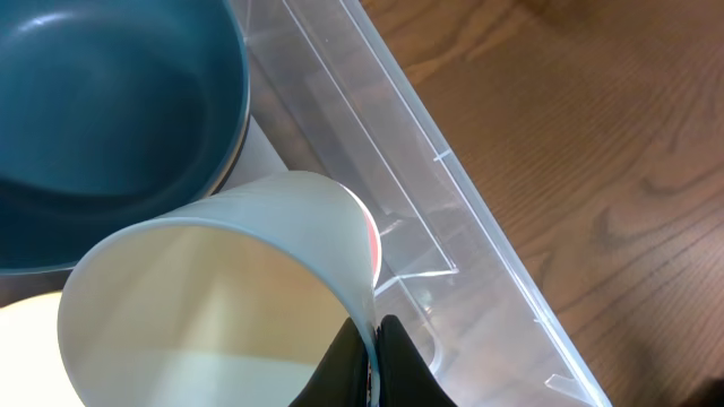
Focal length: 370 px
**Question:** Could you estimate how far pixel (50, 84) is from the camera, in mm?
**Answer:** Approximately 210mm.

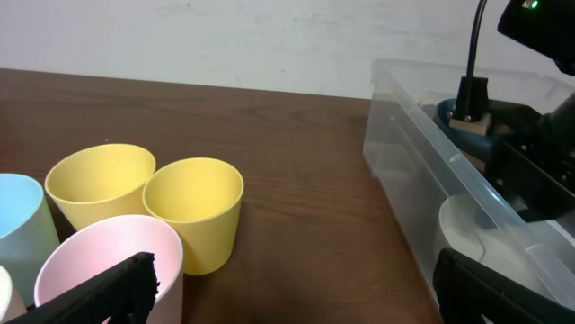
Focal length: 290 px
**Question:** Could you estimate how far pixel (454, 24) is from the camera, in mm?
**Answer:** Approximately 540mm.

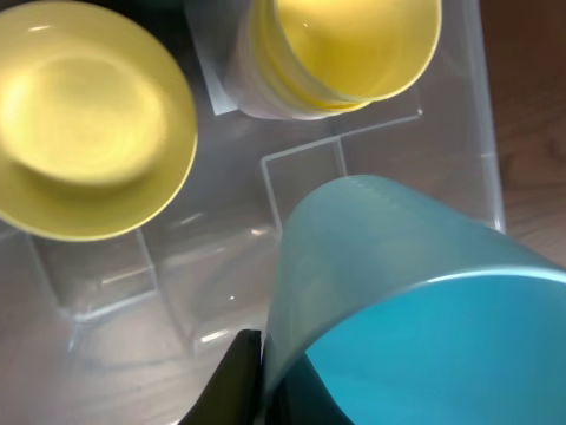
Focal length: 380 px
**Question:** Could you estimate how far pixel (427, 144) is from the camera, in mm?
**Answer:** Approximately 367mm.

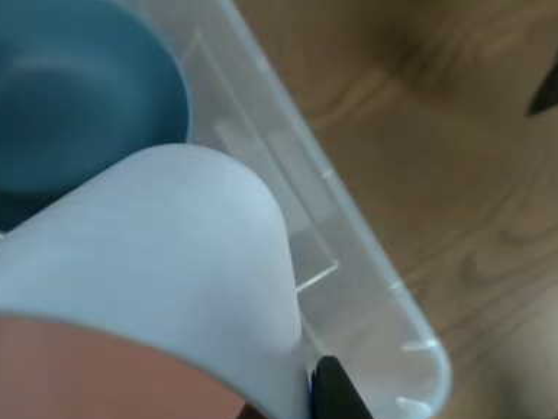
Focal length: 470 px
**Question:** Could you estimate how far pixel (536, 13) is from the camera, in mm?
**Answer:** Approximately 648mm.

